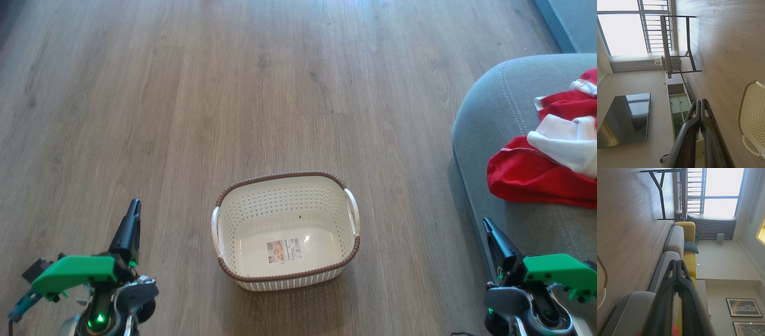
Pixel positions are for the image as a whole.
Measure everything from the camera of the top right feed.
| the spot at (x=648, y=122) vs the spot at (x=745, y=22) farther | spot at (x=648, y=122) |
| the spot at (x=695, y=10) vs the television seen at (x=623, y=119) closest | spot at (x=695, y=10) |
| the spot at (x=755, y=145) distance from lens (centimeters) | 47 |
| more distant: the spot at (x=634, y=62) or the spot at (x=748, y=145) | spot at (x=634, y=62) |
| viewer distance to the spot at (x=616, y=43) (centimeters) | 360 |
